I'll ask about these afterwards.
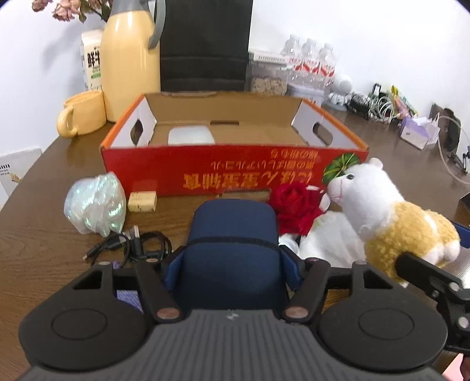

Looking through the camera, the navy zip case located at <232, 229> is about fourteen centimetres away.
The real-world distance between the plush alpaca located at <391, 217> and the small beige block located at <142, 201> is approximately twenty-four centimetres.
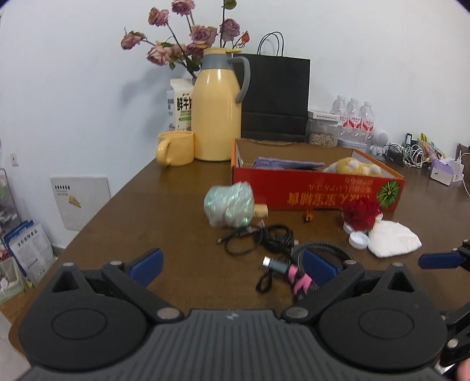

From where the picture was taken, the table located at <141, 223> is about thirty-one centimetres away.
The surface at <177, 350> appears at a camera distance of four centimetres.
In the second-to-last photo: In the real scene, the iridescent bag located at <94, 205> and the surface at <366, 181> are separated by twenty-three centimetres, point to point.
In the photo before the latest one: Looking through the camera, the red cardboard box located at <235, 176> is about twenty-four centimetres away.
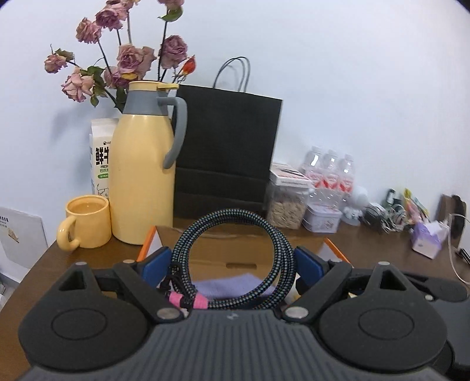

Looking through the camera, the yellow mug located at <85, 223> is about thirty-four centimetres away.
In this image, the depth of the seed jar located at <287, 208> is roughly fifty-six centimetres.
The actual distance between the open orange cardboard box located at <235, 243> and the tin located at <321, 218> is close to thirty-one centimetres.
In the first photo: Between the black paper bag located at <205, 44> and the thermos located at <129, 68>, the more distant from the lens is the black paper bag.
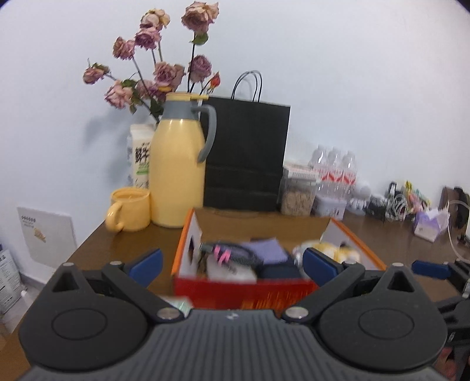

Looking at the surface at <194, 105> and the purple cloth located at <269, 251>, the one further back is the surface at <194, 105>.
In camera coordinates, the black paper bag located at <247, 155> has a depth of sixty-two centimetres.
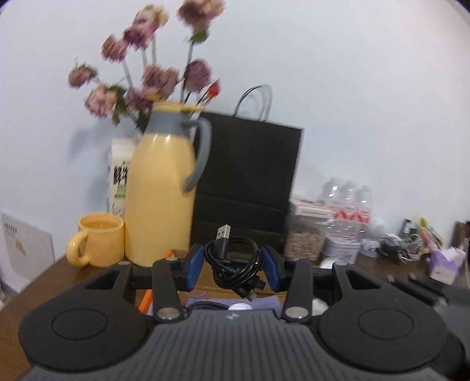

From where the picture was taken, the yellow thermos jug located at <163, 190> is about thirty-six centimetres away.
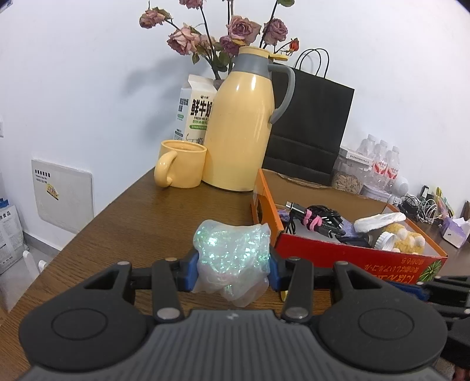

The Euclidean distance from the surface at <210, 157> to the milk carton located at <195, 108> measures thirteen centimetres.
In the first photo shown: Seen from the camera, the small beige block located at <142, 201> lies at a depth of twenty-three centimetres.
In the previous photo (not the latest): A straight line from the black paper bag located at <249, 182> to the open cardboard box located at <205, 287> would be twenty-six centimetres long.
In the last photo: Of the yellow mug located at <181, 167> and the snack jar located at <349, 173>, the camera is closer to the yellow mug.
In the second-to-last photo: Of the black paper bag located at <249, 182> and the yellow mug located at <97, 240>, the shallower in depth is the yellow mug.
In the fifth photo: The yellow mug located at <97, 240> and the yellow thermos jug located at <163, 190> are fifteen centimetres apart.
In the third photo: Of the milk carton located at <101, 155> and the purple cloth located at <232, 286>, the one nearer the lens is the purple cloth.
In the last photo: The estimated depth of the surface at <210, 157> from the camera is forty-five centimetres.
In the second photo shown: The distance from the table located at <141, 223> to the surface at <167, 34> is seventy-four centimetres.
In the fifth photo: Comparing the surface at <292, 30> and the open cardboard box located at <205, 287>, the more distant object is the surface at <292, 30>.
